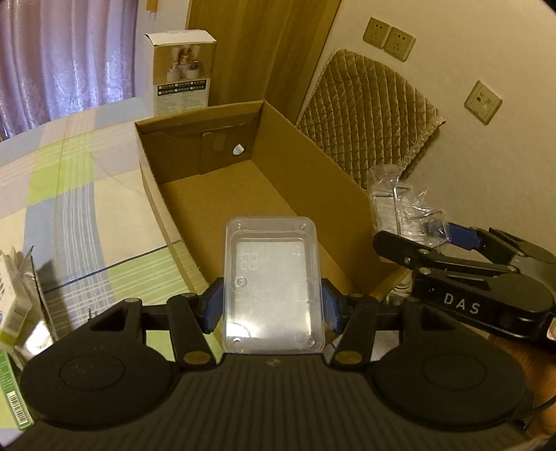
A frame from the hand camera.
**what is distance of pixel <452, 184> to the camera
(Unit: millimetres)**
about 606 millimetres

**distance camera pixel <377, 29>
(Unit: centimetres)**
about 58 centimetres

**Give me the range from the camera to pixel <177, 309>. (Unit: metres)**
about 0.09 metres

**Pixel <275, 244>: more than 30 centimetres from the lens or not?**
no

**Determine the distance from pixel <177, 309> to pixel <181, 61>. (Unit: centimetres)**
about 50 centimetres

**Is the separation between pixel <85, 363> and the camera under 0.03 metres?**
no

